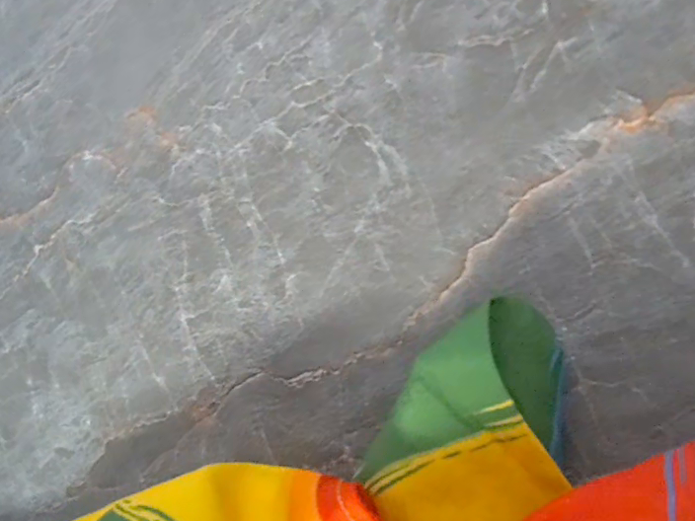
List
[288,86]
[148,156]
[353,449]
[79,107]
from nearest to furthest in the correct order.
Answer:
[353,449], [288,86], [148,156], [79,107]

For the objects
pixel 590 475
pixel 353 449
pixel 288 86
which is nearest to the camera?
pixel 590 475

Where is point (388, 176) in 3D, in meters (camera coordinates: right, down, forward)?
(0.014, -0.023, 0.207)

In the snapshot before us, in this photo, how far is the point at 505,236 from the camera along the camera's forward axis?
0.185 m

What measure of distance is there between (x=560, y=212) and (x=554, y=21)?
0.163 ft

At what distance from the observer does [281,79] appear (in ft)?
0.761

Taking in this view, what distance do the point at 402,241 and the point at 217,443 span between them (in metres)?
0.091

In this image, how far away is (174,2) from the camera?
0.853 feet

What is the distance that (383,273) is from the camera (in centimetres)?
20.4

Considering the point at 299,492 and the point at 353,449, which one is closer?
the point at 299,492

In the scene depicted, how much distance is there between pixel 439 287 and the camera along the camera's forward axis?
19.4 centimetres

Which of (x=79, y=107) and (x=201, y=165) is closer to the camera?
(x=201, y=165)

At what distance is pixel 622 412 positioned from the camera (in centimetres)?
16.2

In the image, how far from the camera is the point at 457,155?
0.643 feet

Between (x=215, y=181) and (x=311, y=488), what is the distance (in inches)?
4.45

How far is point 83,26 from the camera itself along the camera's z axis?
282mm

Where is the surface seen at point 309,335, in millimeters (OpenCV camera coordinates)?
(-10, 23, 215)

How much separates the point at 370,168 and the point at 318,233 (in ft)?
0.084

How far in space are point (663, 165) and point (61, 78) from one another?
8.85 inches

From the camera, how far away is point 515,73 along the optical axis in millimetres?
190

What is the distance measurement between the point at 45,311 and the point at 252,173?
0.342 ft

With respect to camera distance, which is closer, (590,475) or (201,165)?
(590,475)

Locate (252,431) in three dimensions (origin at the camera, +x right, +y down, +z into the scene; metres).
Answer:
(-0.030, 0.053, 0.222)
